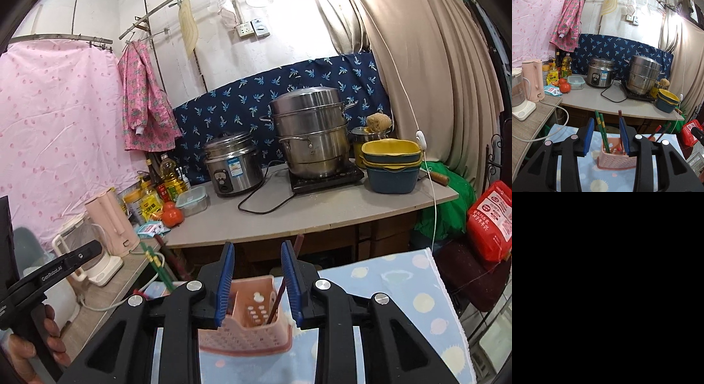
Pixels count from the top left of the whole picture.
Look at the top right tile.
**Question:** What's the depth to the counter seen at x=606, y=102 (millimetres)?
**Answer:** 644 mm, roughly.

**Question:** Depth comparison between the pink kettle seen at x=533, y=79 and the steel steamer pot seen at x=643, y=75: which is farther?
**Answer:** The steel steamer pot.

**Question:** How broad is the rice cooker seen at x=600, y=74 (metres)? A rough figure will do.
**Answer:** 0.22 m, roughly.

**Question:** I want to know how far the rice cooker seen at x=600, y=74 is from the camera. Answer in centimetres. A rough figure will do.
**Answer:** Somewhere near 75 cm.

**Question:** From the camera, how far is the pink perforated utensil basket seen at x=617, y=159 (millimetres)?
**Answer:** Estimated at 214 mm.

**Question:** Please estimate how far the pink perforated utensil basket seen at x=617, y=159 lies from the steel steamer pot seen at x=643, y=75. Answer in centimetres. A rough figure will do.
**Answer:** About 62 cm apart.

